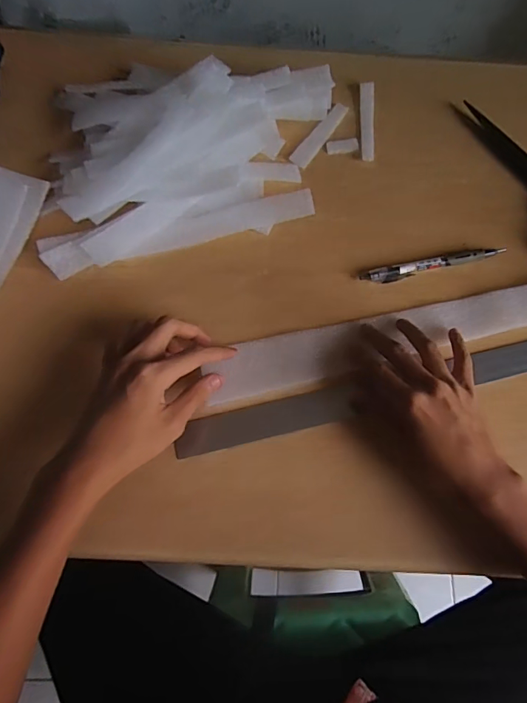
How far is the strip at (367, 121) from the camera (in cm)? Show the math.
Edges: (366, 82), (366, 162)
Actual span across the view ≈ 9.0 cm
Span in the image = 162 - 82 = 80 px
Focal length ≈ 440 px
Distance = focal length * actual span / span in the image = 440 * 9.0 / 80 = 49.5 cm
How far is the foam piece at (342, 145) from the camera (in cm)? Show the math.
Edges: (325, 148), (358, 145)
Actual span across the view ≈ 3.7 cm
Span in the image = sqrt((358 - 325)^2 + (148 - 145)^2) = 33 px
Distance = focal length * actual span / span in the image = 440 * 3.7 / 33 = 49.3 cm
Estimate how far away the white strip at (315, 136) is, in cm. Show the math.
Edges: (346, 106), (295, 164)
Actual span across the view ≈ 8.5 cm
Span in the image = sqrt((346 - 295)^2 + (164 - 106)^2) = 77 px
Distance = focal length * actual span / span in the image = 440 * 8.5 / 77 = 48.6 cm
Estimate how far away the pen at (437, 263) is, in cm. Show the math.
Edges: (361, 279), (504, 249)
Actual span across the view ≈ 14.2 cm
Span in the image = sqrt((504 - 361)^2 + (279 - 249)^2) = 146 px
Distance = focal length * actual span / span in the image = 440 * 14.2 / 146 = 42.8 cm
